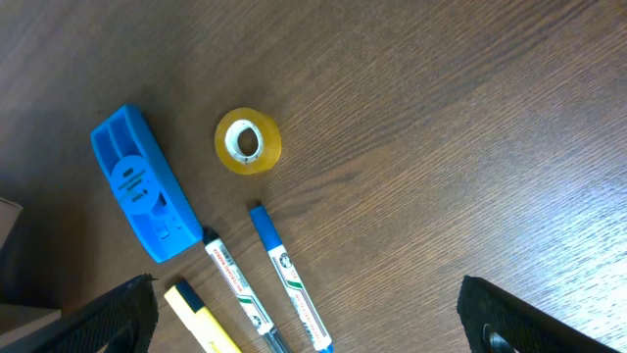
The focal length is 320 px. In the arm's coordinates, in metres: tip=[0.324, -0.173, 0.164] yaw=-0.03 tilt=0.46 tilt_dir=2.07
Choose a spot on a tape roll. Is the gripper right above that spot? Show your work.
Tape roll: at (248, 141)
Where the gripper would land: (363, 210)
Gap right in the image ≈ -0.103 m
Gap up in the image ≈ 0.058 m
Image right, in the arm's axes = (cos(yaw), sin(yaw)) = (cos(-0.03), sin(-0.03)) = (1.000, -0.030)
Image up, in the arm's axes = (-sin(yaw), cos(yaw)) = (0.030, 1.000)
Move = gap right × image right + gap up × image up = -0.103 × (1.000, -0.030) + 0.058 × (0.030, 1.000) = (-0.101, 0.061) m
Target = tip + move = (0.324, -0.173) + (-0.101, 0.061) = (0.223, -0.112) m
Length of the move = √((-0.101)² + 0.061²) = 0.118 m
Lined up (within 0.02 m)? 0.118 ≥ 0.02, so no
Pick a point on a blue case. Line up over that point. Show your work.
Blue case: at (142, 184)
Where the gripper would land: (363, 210)
Gap right in the image ≈ -0.196 m
Gap up in the image ≈ 0.019 m
Image right, in the arm's axes = (cos(yaw), sin(yaw)) = (cos(-0.03), sin(-0.03)) = (1.000, -0.030)
Image up, in the arm's axes = (-sin(yaw), cos(yaw)) = (0.030, 1.000)
Move = gap right × image right + gap up × image up = -0.196 × (1.000, -0.030) + 0.019 × (0.030, 1.000) = (-0.195, 0.025) m
Target = tip + move = (0.324, -0.173) + (-0.195, 0.025) = (0.129, -0.148) m
Length of the move = √((-0.195)² + 0.025²) = 0.197 m
Lined up before moving (within 0.02 m)? 0.197 ≥ 0.02, so no
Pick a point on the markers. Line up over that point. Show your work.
Markers: at (289, 279)
Where the gripper would land: (363, 210)
Gap right in the image ≈ -0.060 m
Gap up in the image ≈ -0.060 m
Image right, in the arm's axes = (cos(yaw), sin(yaw)) = (cos(-0.03), sin(-0.03)) = (1.000, -0.030)
Image up, in the arm's axes = (-sin(yaw), cos(yaw)) = (0.030, 1.000)
Move = gap right × image right + gap up × image up = -0.060 × (1.000, -0.030) + (-0.060) × (0.030, 1.000) = (-0.062, -0.058) m
Target = tip + move = (0.324, -0.173) + (-0.062, -0.058) = (0.262, -0.231) m
Length of the move = √((-0.062)² + (-0.058)²) = 0.085 m
Lined up before moving (within 0.02 m)? 0.085 ≥ 0.02, so no
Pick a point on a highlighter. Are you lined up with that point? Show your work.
Highlighter: at (201, 319)
Where the gripper would land: (363, 210)
Gap right in the image ≈ -0.148 m
Gap up in the image ≈ -0.106 m
Image right, in the arm's axes = (cos(yaw), sin(yaw)) = (cos(-0.03), sin(-0.03)) = (1.000, -0.030)
Image up, in the arm's axes = (-sin(yaw), cos(yaw)) = (0.030, 1.000)
Move = gap right × image right + gap up × image up = -0.148 × (1.000, -0.030) + (-0.106) × (0.030, 1.000) = (-0.151, -0.102) m
Target = tip + move = (0.324, -0.173) + (-0.151, -0.102) = (0.173, -0.275) m
Length of the move = √((-0.151)² + (-0.102)²) = 0.182 m
Lined up (within 0.02 m)? 0.182 ≥ 0.02, so no
